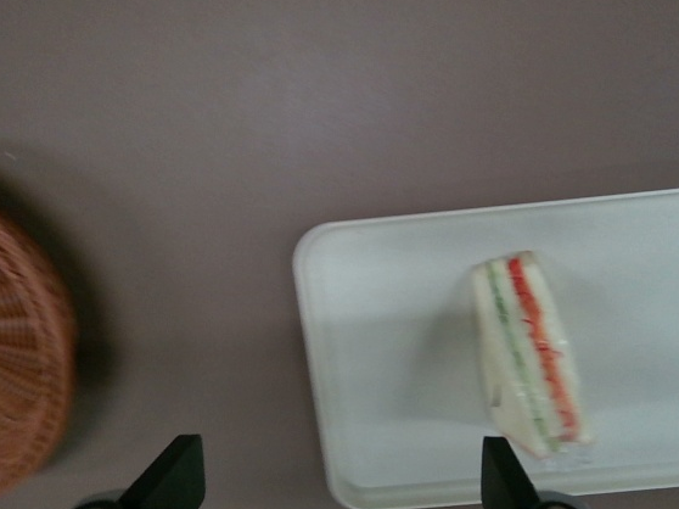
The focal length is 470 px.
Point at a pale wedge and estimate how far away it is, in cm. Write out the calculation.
Location: (529, 356)
Opposite edges: (498, 258), (549, 455)
Apparent size = √((549 - 498)² + (455 - 258)²) = 203 px
Real size ≈ 14.5 cm
Distance = focal length · real size / apparent size = 470 · 14.5 / 203 = 33.6 cm
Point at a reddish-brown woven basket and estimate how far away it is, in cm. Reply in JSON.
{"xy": [20, 356], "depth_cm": 38.3}
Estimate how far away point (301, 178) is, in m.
0.354
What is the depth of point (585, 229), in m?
0.361
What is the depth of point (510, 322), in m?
0.340
